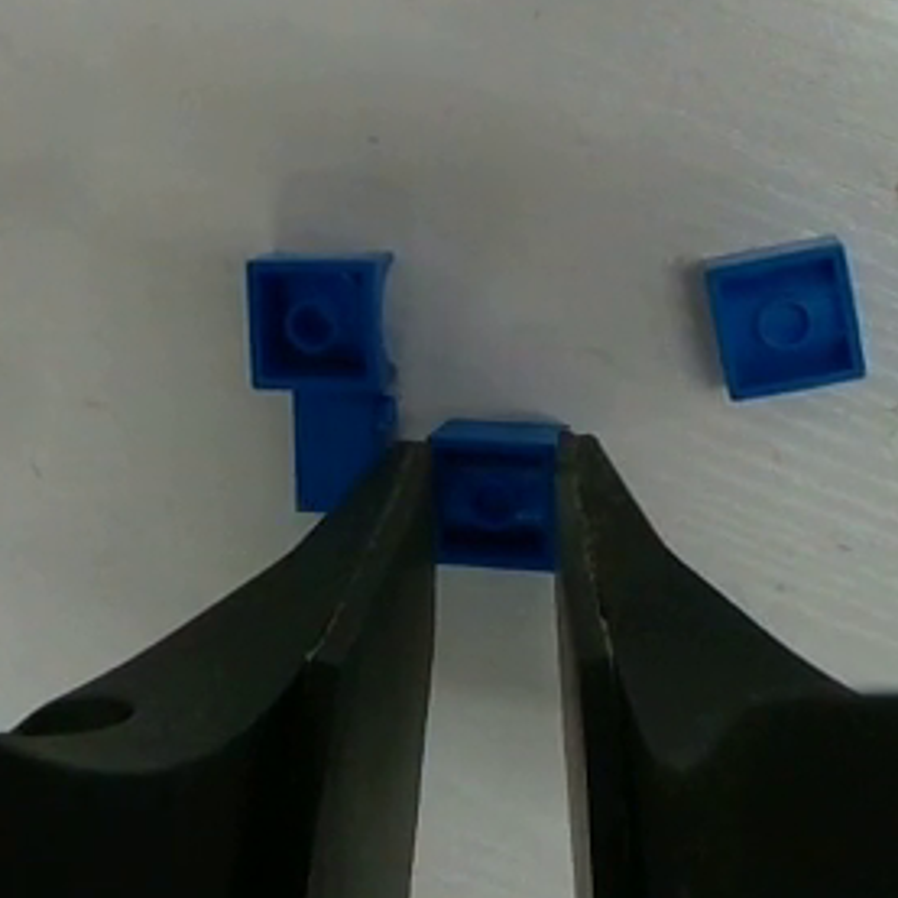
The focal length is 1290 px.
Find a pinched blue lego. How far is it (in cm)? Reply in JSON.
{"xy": [497, 504], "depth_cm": 15.0}
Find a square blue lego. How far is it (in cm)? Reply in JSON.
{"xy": [786, 316], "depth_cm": 14.5}
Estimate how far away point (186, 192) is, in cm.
16.0
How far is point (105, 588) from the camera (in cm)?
17.0
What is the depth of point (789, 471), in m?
0.155
